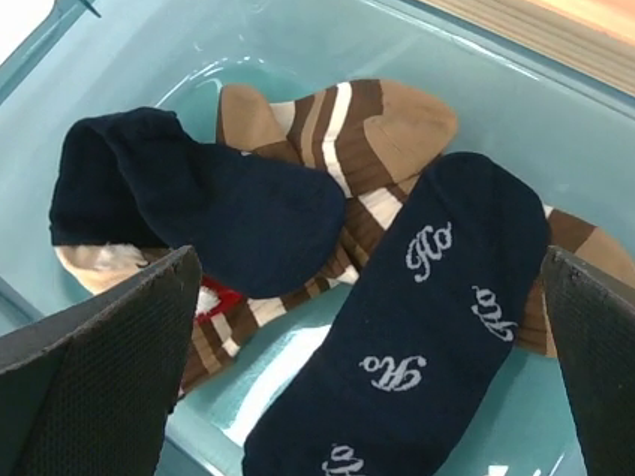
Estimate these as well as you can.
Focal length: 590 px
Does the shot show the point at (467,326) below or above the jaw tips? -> below
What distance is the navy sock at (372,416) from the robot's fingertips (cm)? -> 13.8 centimetres
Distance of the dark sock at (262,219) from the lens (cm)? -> 28.8 centimetres
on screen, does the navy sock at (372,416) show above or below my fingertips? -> below
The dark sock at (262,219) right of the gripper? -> no
